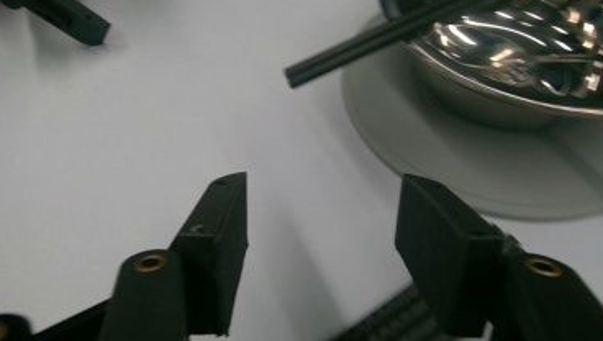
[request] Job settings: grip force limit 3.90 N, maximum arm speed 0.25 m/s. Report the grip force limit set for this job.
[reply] 3.90 N
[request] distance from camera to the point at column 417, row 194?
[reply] approx. 89 mm
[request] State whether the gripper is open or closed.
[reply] The gripper is open.
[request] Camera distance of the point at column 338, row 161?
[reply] approx. 174 mm
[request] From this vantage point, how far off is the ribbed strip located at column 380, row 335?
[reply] approx. 130 mm
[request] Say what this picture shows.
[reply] A black two-fingered gripper is held over a pale surface near a shiny metal bowl on a round grey base.
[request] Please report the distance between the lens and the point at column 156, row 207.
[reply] approx. 163 mm
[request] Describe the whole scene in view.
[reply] Two black gripper fingers reach in from the bottom of the view over a plain pale surface. At the upper right, a shiny metal bowl sits on a round grey mat or plate, with a dark rod-like object extending out over its edge. A dark ribbed item is partly visible at the bottom, and another black piece pokes in at the top left.
